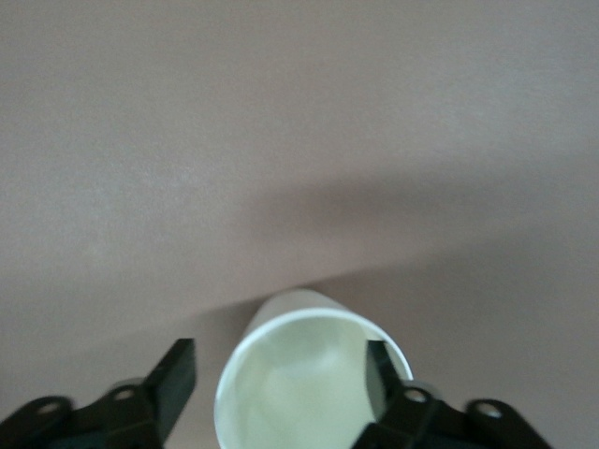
Q1. how far the cup from gripper fingers
A1. 4.0cm.

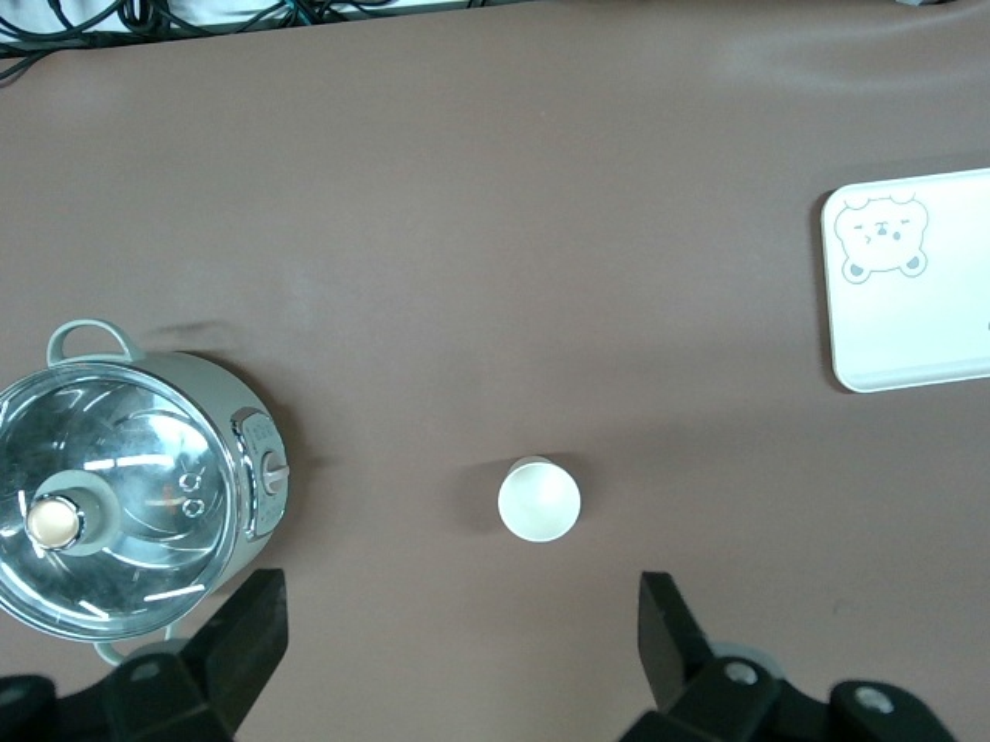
Q2. how far the cup from gripper fingers
A2. 40.6cm.

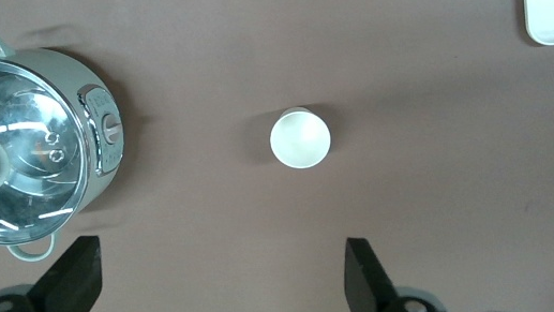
Q3. how far the cup from gripper fingers
A3. 38.3cm.

